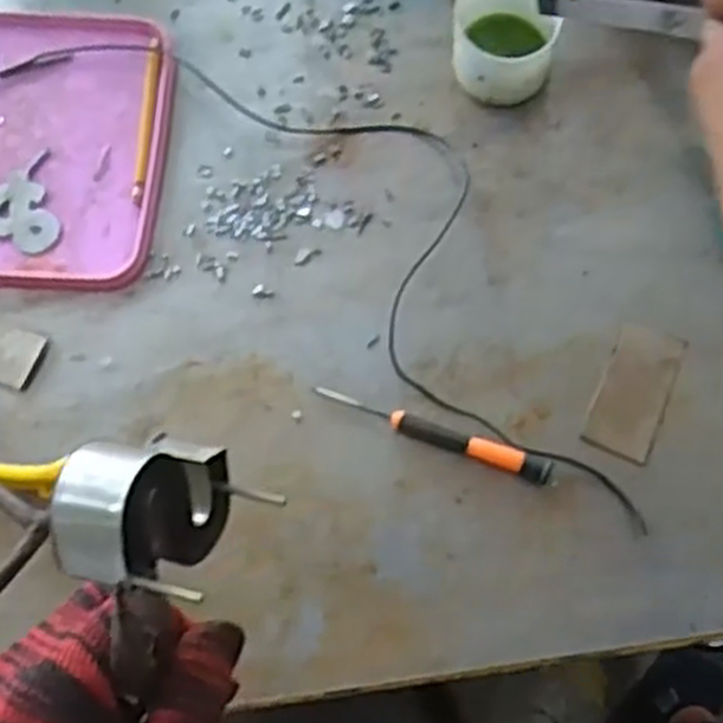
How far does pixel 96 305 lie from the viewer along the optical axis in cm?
58.5

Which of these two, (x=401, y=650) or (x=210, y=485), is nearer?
(x=210, y=485)

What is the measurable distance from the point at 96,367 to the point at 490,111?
0.965ft

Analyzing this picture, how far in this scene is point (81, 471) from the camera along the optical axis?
0.284m

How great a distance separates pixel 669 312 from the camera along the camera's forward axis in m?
0.558

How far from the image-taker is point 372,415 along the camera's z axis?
55.2 cm

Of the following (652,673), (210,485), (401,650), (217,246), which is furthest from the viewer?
(652,673)

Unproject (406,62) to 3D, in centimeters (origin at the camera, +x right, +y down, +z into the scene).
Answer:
(3.0, -19.6, 62.0)

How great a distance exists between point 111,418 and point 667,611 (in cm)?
34.1

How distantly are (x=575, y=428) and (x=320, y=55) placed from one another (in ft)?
0.976

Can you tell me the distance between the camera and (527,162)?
59.6cm

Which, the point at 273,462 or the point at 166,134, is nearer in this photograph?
the point at 273,462

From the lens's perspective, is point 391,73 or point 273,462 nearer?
point 273,462

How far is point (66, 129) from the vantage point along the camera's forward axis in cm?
61.8

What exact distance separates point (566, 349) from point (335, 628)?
21.2cm

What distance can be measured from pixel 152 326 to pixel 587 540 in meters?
0.289

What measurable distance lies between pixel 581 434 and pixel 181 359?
0.798 ft

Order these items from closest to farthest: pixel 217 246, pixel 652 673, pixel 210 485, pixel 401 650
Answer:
pixel 210 485 < pixel 401 650 < pixel 217 246 < pixel 652 673

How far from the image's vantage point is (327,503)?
543 mm

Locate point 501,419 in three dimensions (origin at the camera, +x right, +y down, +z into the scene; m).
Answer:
(0.082, 0.034, 0.549)

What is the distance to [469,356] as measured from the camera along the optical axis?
0.564 meters

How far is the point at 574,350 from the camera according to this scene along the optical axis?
55.9 centimetres

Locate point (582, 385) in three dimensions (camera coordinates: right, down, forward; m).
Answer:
(0.132, 0.014, 0.553)
